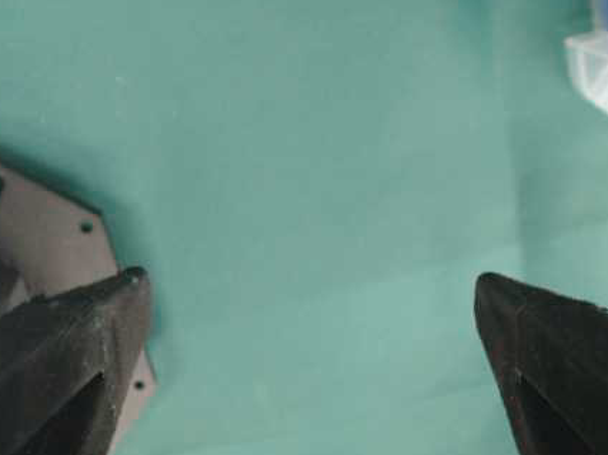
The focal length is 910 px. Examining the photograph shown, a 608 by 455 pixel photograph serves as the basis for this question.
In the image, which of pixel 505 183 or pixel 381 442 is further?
pixel 381 442

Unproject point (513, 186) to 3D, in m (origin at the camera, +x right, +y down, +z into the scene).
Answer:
(0.098, -0.019, 0.426)

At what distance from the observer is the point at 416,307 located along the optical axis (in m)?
0.445

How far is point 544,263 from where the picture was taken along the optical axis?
17.46 inches

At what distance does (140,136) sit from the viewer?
0.398 m

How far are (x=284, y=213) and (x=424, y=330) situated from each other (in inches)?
3.74

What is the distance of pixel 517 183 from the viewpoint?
16.76 inches

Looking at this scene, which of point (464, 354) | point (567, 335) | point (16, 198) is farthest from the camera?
point (464, 354)

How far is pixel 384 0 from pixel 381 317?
151 mm

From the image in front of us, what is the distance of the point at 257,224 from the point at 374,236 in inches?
2.19

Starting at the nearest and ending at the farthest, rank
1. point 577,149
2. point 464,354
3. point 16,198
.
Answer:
point 16,198 → point 577,149 → point 464,354

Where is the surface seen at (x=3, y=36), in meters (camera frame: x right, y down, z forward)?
(-0.123, -0.079, 0.375)

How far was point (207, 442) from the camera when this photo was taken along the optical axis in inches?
18.17

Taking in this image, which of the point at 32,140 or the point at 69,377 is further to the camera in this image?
the point at 32,140

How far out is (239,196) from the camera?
41.3cm

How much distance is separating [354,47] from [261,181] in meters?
0.072

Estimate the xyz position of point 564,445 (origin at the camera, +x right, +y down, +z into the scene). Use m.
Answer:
(0.039, 0.032, 0.134)

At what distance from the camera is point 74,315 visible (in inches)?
5.17

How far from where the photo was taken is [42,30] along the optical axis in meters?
0.377

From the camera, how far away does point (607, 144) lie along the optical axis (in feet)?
1.391

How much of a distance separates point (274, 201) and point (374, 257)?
0.056m

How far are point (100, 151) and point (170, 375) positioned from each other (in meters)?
0.118

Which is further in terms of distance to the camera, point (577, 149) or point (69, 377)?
point (577, 149)
